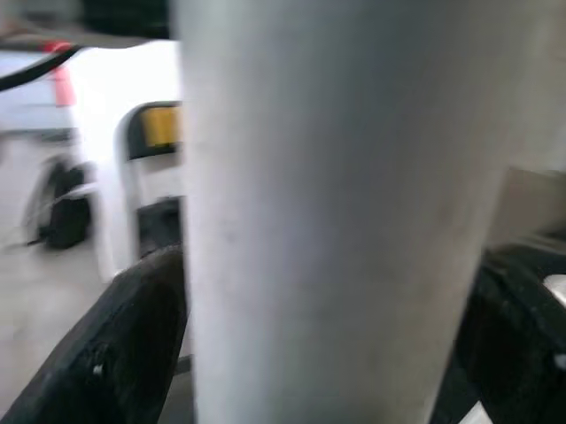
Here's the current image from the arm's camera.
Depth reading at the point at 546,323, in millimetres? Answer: 61 mm
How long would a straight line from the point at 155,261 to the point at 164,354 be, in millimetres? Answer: 19 mm
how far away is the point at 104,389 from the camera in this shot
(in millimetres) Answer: 59 mm
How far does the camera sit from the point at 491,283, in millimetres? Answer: 70 mm
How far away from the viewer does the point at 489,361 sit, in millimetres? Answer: 70 mm
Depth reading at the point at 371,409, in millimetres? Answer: 61 mm
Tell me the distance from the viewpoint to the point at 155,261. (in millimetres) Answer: 78 mm
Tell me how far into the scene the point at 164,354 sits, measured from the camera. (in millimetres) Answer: 74 mm
